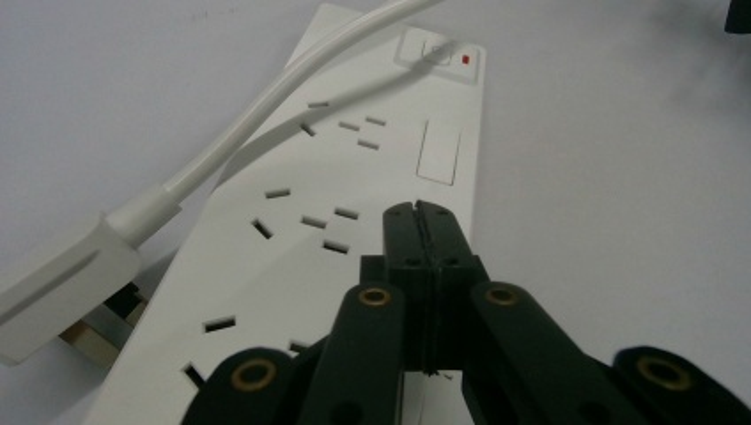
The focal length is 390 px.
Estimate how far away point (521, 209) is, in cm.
16.9
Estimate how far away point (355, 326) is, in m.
0.063
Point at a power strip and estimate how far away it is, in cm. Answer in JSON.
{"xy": [365, 144], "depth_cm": 14.3}
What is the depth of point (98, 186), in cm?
14.3
